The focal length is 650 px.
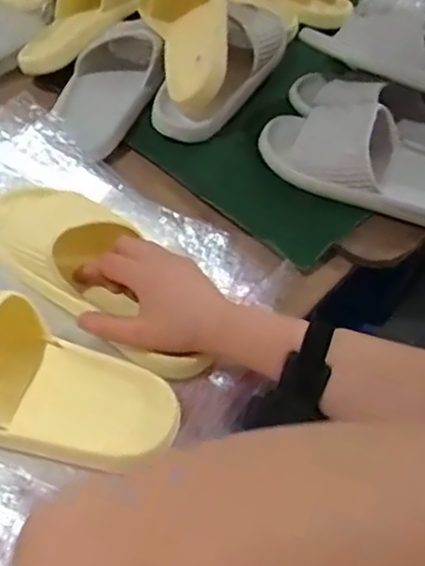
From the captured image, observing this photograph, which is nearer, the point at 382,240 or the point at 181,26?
the point at 382,240

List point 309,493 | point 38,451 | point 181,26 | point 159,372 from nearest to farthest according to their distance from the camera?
point 309,493 < point 38,451 < point 159,372 < point 181,26

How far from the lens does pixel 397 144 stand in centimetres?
72.0

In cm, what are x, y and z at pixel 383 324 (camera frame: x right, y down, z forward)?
(37.3, 9.0, 141.0)

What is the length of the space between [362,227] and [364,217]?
0.045 feet

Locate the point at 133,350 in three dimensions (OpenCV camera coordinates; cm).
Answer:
(-6.6, 5.7, 55.0)

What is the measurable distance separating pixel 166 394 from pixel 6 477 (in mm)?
132

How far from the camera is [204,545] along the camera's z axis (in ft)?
0.64

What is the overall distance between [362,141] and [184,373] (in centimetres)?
30.5

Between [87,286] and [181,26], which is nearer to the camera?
[87,286]

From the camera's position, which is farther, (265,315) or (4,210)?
(4,210)

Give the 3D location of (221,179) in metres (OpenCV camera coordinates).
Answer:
(0.010, -0.117, 0.726)

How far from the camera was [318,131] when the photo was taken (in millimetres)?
710

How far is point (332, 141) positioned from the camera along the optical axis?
0.69 metres

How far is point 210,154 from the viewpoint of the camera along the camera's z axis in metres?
0.73

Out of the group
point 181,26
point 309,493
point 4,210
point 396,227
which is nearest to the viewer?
point 309,493

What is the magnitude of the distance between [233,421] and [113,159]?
37.7 cm

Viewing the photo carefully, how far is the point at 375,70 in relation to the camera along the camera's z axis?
73.3cm

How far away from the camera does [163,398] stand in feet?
1.70

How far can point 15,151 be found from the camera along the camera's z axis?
69.5 cm

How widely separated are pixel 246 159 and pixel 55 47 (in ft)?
1.00

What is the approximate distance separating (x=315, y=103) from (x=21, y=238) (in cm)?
38.9

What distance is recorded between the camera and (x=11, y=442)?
495mm
